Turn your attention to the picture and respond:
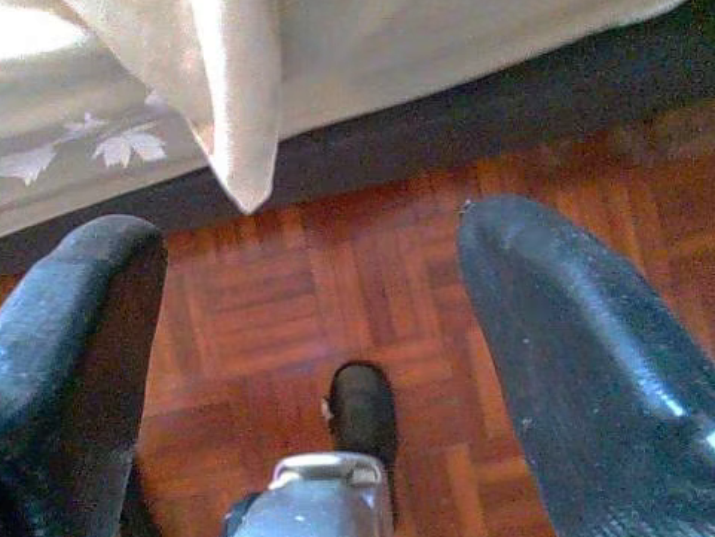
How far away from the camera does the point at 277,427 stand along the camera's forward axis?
26.65 inches

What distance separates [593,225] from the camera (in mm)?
671

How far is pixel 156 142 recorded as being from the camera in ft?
1.26

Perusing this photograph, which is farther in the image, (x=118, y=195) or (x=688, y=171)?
(x=688, y=171)

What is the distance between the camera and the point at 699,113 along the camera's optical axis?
667 mm

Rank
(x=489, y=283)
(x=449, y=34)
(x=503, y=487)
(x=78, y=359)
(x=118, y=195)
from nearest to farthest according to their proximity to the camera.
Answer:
(x=78, y=359)
(x=489, y=283)
(x=449, y=34)
(x=118, y=195)
(x=503, y=487)

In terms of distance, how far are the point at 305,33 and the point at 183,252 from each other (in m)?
0.45

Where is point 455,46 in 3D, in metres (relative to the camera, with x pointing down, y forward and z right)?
(-0.133, 0.367, 0.058)

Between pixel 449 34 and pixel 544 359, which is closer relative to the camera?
pixel 544 359

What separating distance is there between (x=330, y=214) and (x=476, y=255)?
58.2cm

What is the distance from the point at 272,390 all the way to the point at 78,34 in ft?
1.61

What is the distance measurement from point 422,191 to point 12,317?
2.050 feet

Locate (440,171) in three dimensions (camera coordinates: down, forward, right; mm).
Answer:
(-106, 667, 90)

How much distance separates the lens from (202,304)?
0.68 m

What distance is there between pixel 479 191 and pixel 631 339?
622 millimetres

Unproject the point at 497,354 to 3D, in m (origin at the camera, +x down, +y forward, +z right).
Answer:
(0.013, 0.092, 0.021)

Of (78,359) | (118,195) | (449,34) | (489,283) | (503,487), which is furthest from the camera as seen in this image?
(503,487)

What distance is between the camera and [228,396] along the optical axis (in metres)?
0.68

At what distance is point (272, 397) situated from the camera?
676 mm

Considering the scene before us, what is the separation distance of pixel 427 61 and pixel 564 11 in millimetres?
85

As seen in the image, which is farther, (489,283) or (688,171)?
(688,171)

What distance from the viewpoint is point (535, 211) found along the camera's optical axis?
0.282 feet

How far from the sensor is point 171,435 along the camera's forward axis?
682 millimetres
